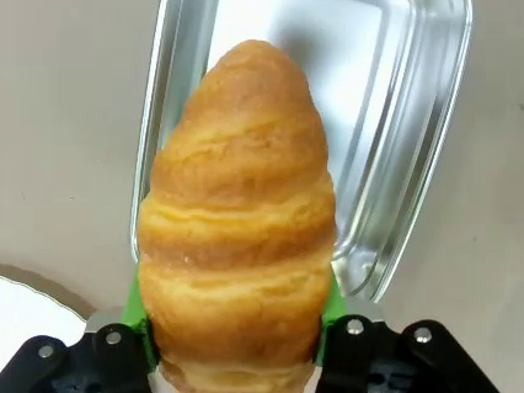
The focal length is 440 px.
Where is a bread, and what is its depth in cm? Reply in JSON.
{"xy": [236, 230], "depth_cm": 10.2}
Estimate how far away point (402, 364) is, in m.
0.09
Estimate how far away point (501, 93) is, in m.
0.21
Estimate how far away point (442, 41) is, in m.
0.17
